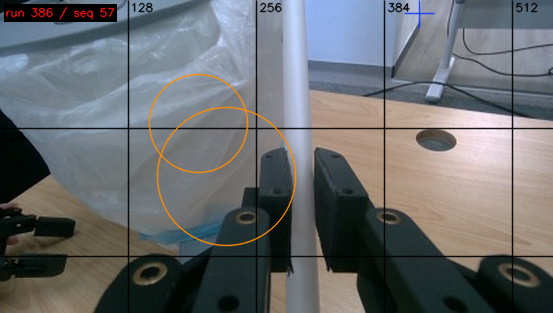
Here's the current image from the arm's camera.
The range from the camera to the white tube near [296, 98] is 11.9 centimeters.
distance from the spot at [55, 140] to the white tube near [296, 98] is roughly 15.6 centimeters
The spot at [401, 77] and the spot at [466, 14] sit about 42.1 centimeters from each other.
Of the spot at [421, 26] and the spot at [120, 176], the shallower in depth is the spot at [120, 176].
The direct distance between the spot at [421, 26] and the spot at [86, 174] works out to 257.3 centimeters.
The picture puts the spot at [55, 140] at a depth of 17.4 centimeters.
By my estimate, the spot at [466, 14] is 144.6 centimeters from the camera.
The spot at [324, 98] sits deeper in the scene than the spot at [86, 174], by 32.7 centimeters.
